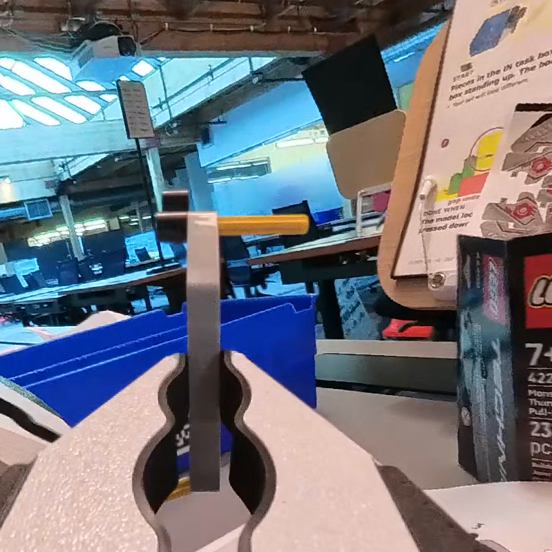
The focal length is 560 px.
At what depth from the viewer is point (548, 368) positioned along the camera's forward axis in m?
0.25

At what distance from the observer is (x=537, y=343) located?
0.25 meters

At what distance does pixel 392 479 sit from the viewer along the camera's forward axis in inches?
3.51

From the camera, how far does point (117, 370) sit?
36.0 centimetres

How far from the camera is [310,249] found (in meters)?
2.16

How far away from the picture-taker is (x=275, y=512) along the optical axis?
79 millimetres
